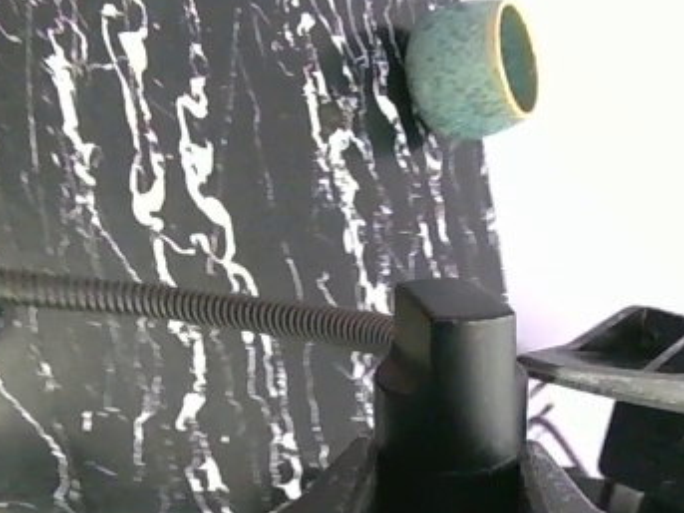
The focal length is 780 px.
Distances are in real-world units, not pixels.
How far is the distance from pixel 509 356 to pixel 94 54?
32.1 centimetres

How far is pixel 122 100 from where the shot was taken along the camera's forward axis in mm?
398

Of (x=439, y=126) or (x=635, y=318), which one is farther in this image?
(x=439, y=126)

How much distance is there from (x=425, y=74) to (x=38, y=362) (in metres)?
0.386

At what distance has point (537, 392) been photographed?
2.686 feet

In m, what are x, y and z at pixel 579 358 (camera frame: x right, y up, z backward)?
(0.064, -0.027, -0.202)

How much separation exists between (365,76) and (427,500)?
50.4cm

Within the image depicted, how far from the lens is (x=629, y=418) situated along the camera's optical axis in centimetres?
24.6

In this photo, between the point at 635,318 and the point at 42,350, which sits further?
the point at 42,350

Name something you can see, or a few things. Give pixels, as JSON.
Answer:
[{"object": "thin black ribbed hose", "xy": [74, 292]}]

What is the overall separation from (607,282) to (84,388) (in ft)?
1.840

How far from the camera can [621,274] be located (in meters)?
0.757

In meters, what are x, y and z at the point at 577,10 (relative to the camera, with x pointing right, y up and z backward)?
(0.226, 0.235, -0.750)

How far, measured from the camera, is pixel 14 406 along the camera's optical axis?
327 millimetres

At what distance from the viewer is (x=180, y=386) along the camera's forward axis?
1.310 feet

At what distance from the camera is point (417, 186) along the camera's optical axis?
639 mm

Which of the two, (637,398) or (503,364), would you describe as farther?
(637,398)

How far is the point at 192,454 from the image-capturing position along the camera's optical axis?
0.400 m
